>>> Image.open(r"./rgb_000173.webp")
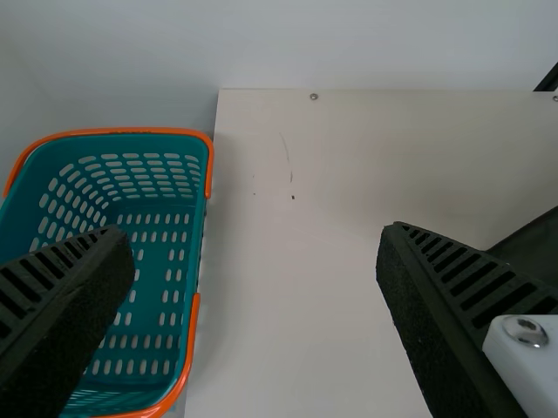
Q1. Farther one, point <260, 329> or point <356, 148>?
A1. point <356, 148>

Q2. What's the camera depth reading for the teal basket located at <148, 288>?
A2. 578 millimeters

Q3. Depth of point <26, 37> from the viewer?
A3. 517 millimeters

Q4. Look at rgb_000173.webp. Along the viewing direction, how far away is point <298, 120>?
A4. 572 millimeters

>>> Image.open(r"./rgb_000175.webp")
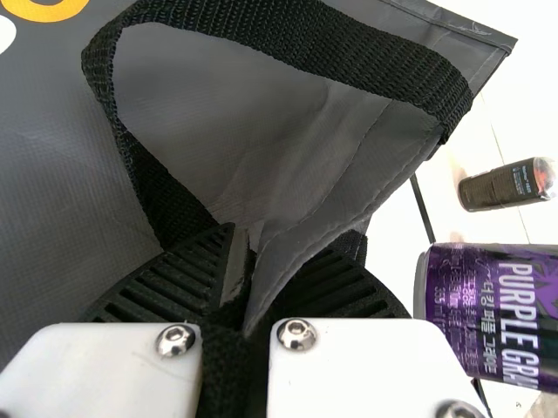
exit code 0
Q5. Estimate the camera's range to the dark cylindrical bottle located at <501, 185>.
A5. 505 millimeters

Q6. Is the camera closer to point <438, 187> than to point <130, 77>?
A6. no

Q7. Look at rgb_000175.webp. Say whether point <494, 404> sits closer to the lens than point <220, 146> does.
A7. no

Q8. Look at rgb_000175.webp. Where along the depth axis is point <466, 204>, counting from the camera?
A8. 561 millimeters

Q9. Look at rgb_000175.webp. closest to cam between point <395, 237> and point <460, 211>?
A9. point <395, 237>

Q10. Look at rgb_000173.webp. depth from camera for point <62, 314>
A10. 75 millimeters

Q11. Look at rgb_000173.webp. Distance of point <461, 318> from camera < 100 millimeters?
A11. yes

